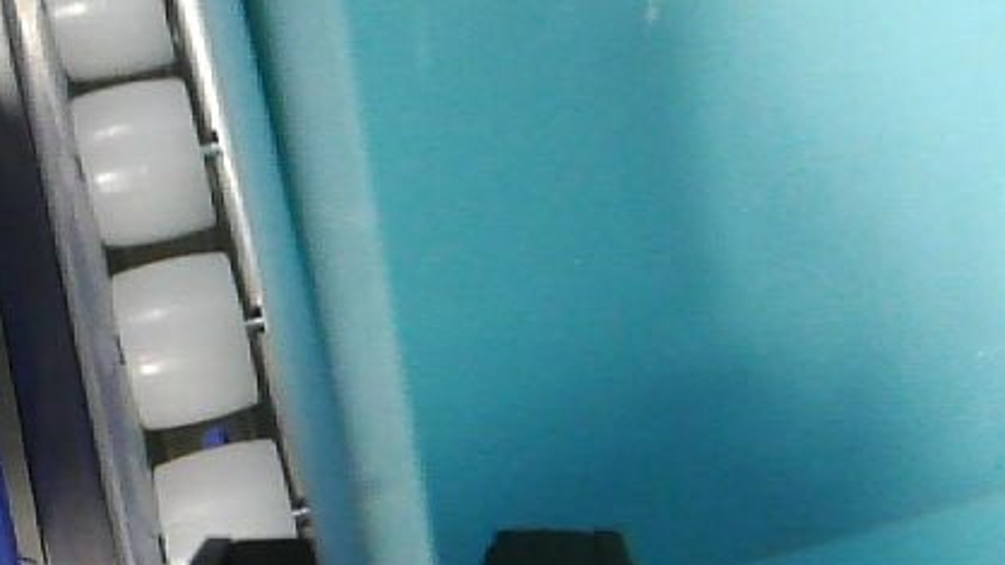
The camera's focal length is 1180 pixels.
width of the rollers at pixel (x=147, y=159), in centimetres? 2.4cm, roughly.
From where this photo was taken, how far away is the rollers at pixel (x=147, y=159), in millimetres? The rollers at pixel (x=147, y=159) sits about 245mm away.
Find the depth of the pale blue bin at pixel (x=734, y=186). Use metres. 0.209m from the camera.
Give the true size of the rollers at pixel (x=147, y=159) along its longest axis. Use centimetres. Around 3.4cm, longest side.
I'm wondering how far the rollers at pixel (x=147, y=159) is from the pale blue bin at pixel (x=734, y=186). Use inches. They're about 4.6in apart.
